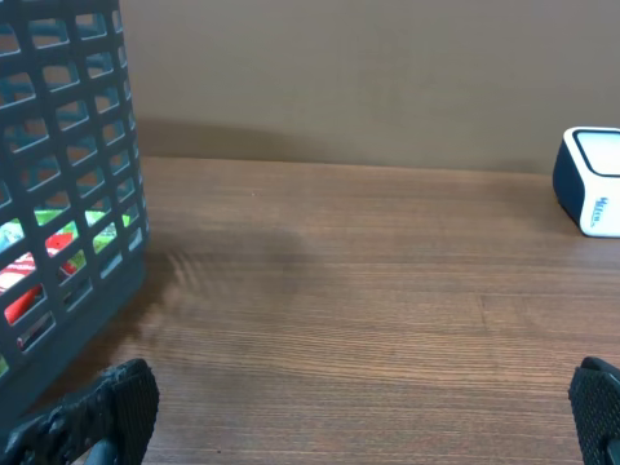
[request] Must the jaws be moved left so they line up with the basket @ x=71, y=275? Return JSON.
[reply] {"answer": true}
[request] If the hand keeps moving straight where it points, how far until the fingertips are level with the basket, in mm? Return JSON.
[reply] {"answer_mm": 163}
